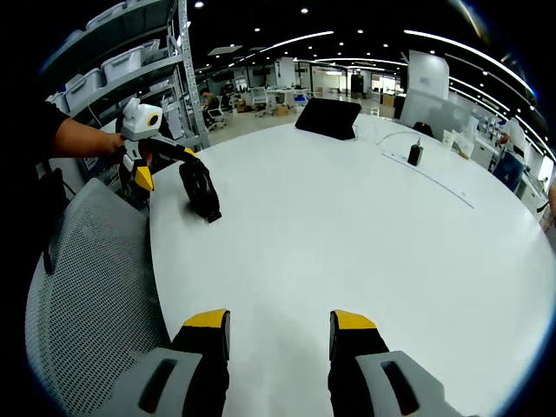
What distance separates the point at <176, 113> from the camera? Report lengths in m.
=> The camera is 0.875 meters from the point at <176, 113>.
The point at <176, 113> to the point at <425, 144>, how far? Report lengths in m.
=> Just about 1.328 meters.
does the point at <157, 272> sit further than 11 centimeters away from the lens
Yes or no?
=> Yes.
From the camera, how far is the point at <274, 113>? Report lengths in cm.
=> The point at <274, 113> sits about 355.0 centimeters away.
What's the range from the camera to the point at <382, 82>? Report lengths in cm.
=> It's 371.2 centimeters away.
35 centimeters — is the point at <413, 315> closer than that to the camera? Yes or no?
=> Yes.
